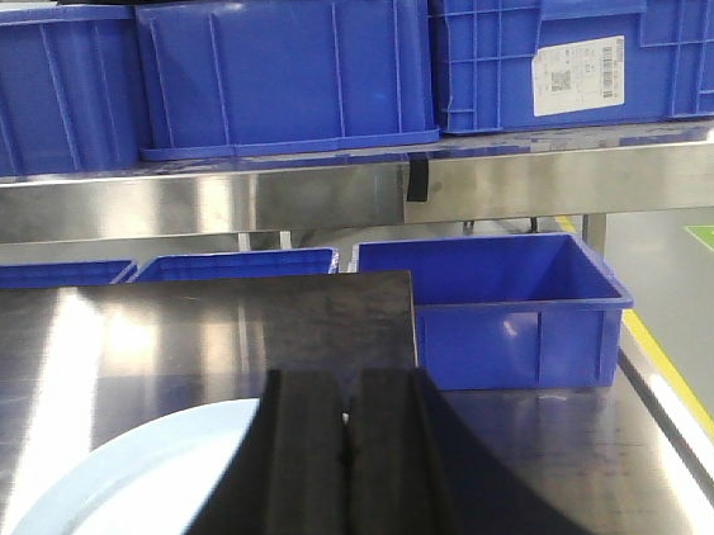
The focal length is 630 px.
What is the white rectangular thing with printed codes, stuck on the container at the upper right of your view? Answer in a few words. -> A printed paper label
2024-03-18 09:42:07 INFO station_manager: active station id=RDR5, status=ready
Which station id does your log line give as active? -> The active station id is RDR5.
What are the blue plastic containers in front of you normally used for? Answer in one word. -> Storage
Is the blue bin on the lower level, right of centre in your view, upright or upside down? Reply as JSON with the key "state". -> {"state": "upright"}
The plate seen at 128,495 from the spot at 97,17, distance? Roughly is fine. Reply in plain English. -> They're about 489 millimeters apart.
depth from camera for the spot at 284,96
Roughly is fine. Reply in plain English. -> I'd estimate 714 millimeters.
